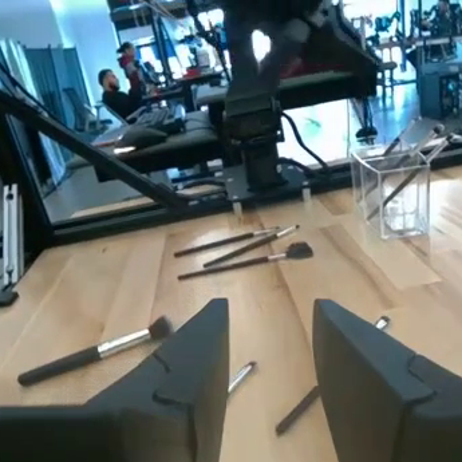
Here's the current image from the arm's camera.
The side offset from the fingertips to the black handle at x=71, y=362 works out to 0.148 meters to the left.
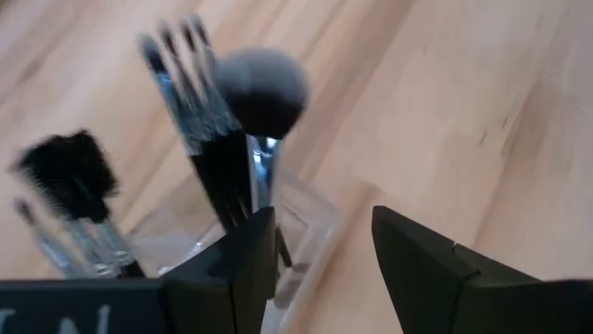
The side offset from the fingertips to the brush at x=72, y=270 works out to 0.141 meters to the left.
